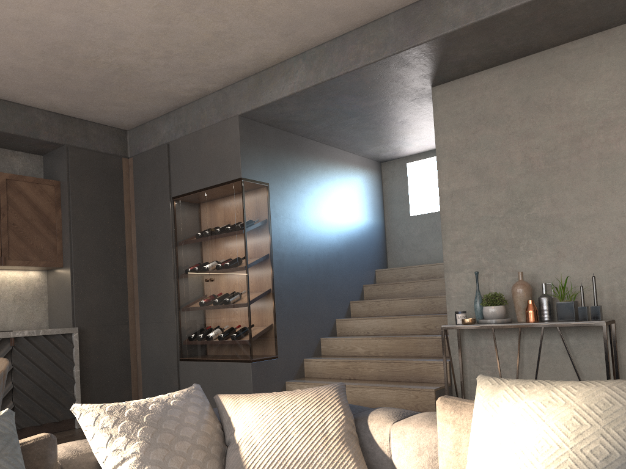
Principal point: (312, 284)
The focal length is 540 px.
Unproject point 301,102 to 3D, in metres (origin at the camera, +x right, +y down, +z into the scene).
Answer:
(-0.10, -1.54, 4.58)

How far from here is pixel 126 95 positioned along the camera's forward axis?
4.96 metres

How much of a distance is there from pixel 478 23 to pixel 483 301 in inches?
76.8

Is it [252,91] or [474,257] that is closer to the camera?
[474,257]

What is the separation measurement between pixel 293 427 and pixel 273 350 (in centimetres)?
308

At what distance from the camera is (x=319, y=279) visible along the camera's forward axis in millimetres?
5522

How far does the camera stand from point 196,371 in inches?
203

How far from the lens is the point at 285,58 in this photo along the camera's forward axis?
4419 millimetres

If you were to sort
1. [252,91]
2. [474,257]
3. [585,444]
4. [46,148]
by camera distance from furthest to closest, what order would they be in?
[46,148] > [252,91] > [474,257] > [585,444]

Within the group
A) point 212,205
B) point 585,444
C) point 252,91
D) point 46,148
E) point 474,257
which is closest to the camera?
point 585,444

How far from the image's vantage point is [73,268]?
526 cm

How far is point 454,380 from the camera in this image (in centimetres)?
411

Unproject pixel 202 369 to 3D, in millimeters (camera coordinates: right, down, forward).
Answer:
(-1040, 809, 5086)

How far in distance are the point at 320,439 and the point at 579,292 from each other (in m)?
2.67

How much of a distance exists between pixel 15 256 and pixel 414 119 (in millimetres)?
3961

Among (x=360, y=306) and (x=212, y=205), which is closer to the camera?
(x=212, y=205)

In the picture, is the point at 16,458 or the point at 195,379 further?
the point at 195,379

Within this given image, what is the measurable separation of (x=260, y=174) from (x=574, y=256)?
107 inches

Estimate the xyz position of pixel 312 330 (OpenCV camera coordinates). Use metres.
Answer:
(-0.01, 0.46, 5.37)

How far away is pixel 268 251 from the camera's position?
4958 mm

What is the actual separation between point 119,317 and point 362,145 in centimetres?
317

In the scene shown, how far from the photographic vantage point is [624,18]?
3.48 meters

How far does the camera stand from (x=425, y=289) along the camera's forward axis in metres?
5.66
